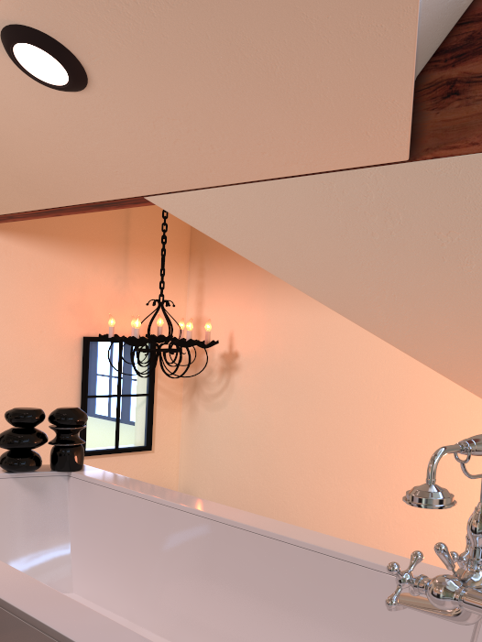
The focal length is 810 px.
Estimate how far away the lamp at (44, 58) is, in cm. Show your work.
Edges: (1, 30), (86, 86)
True span: about 26.5 cm
Span in the image = sqrt((86 - 1)^2 + (86 - 30)^2) = 102 px
Depth = focal length * true span / span in the image = 810 * 26.5 / 102 = 210.4 cm
